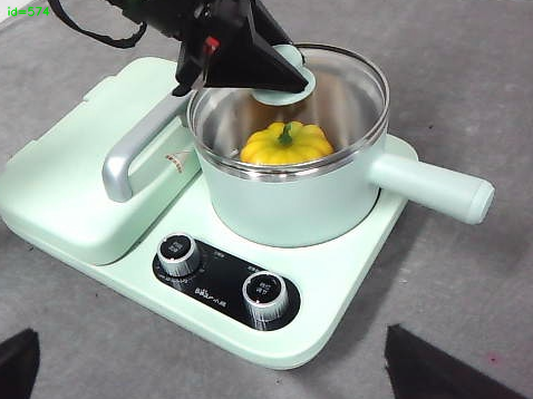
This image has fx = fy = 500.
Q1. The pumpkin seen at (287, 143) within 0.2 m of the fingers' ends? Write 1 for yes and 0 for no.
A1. 0

